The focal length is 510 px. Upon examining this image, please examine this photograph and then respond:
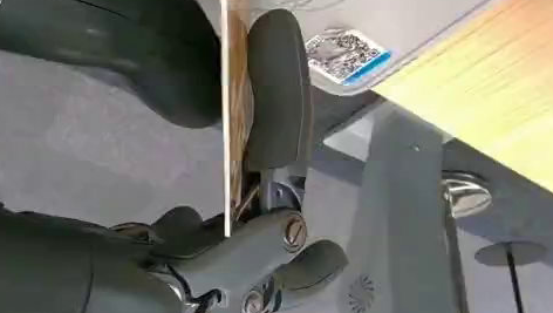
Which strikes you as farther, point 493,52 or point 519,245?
point 519,245

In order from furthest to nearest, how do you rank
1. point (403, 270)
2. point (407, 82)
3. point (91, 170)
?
point (91, 170), point (403, 270), point (407, 82)

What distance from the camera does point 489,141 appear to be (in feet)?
0.873

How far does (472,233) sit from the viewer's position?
2.261 meters

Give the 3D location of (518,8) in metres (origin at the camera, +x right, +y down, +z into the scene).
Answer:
(0.091, -0.056, 0.194)

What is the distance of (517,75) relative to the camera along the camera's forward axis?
224 mm

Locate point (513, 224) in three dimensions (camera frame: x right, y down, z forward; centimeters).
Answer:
(96.6, 27.5, 216.2)

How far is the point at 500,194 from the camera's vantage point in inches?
76.16

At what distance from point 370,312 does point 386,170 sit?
359 mm

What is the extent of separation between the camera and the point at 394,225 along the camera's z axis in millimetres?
1292

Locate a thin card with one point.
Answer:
(226, 19)

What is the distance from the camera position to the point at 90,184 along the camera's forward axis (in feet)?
6.847

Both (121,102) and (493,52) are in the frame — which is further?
(121,102)

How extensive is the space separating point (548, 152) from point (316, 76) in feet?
0.518

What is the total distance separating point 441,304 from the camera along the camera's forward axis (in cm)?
126.2

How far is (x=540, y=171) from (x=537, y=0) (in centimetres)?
12.7

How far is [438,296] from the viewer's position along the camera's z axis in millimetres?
1268

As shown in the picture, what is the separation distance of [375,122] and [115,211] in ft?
4.384
